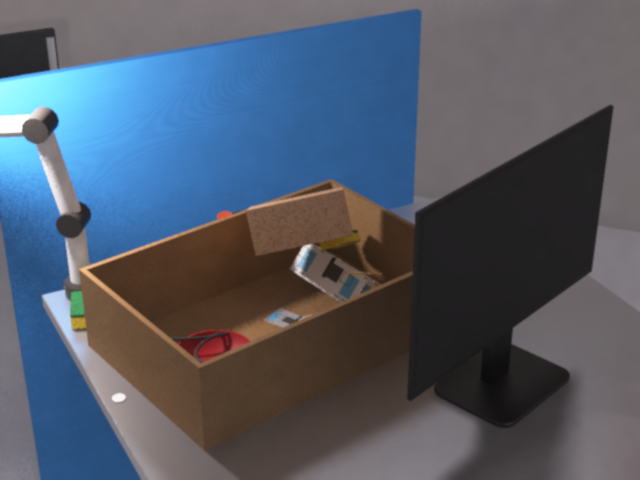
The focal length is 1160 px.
Operator: Camera-to-monitor at (503,272) range?
Robot: ~1.95m
Operator: Report the depth value at the box at (299,221).
Robot: ~2.16m
Operator: Tell me if the point at (267,301) is beyond 3.5m from the camera. (Y/N)
Robot: N
Operator: From where the camera stands, is the point at (294,302) or the point at (529,87) closer?
Robot: the point at (294,302)
Operator: What is the depth value of the point at (612,366)?
Robot: ~2.15m
